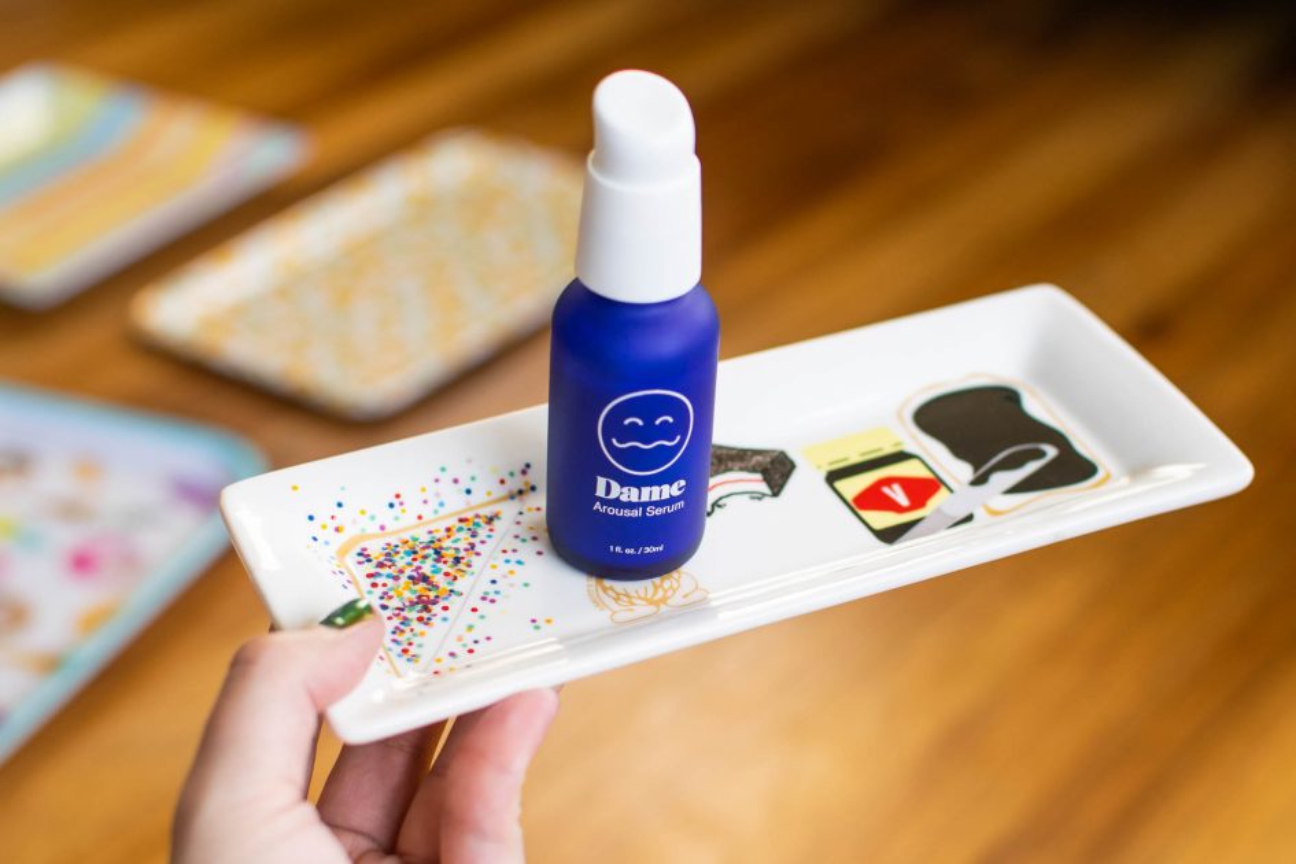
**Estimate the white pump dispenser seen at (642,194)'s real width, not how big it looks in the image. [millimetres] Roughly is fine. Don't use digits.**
twenty-two millimetres

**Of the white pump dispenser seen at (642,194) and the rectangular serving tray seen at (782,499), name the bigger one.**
the rectangular serving tray

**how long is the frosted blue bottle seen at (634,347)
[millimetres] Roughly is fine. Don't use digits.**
ninety-nine millimetres

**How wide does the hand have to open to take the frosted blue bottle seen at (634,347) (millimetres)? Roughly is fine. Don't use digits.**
thirty-three millimetres

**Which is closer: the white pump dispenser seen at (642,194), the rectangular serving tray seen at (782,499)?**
the white pump dispenser

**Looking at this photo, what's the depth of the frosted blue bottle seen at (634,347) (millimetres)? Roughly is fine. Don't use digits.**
four hundred seven millimetres

